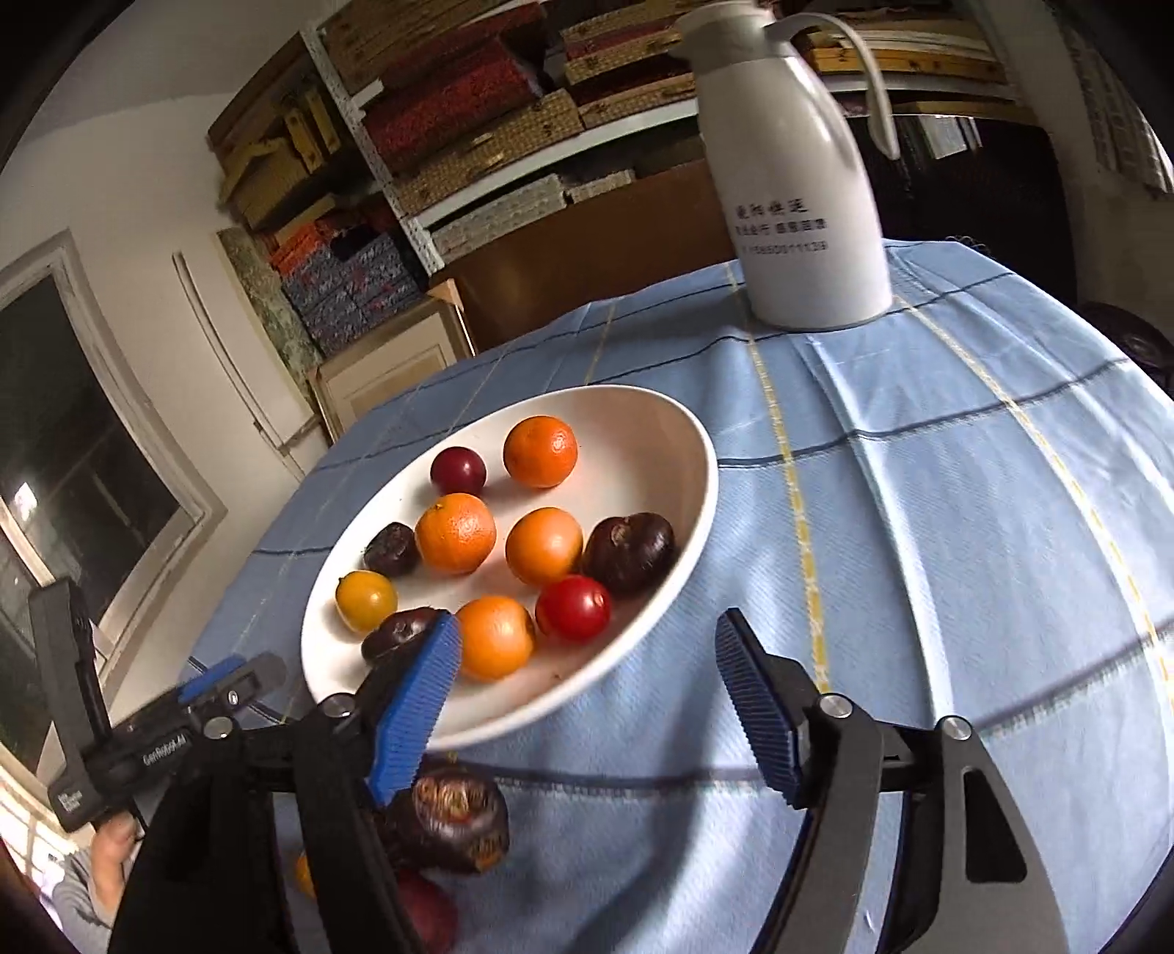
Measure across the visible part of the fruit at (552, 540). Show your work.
Real span ≈ 3.8 cm
Edge pixels: (508, 566), (580, 525)
Span in the image = √((580 − 508)² + (566 − 525)²) = 83 px
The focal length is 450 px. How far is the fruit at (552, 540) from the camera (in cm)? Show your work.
Depth = focal length × real span / span in the image = 450 × 3.8 / 83 = 20.6 cm
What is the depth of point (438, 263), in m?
1.139
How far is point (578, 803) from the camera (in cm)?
13.9
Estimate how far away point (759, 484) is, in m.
0.225
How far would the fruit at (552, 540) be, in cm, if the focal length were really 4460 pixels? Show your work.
Depth = focal length × real span / span in the image = 4460 × 3.8 / 83 = 204.2 cm
